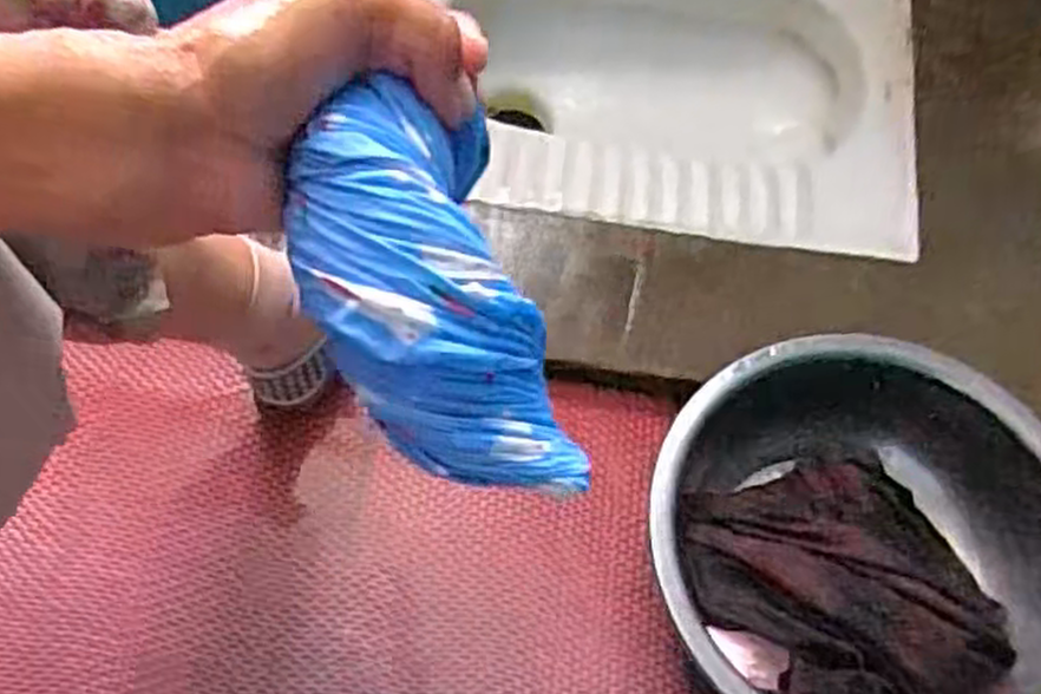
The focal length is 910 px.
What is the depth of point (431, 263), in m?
0.274
